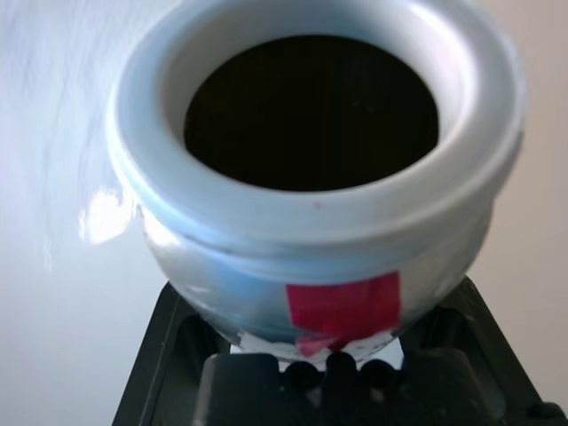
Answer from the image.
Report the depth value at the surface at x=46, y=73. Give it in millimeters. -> Its depth is about 366 mm.
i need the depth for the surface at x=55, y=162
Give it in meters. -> Depth: 0.361 m.
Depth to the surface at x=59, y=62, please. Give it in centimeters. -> That's 36.6 cm.
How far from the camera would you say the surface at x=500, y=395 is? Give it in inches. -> The depth is 2.6 in.
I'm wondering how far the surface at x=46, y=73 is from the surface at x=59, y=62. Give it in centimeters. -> roughly 1.7 cm
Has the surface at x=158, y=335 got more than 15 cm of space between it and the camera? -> nope
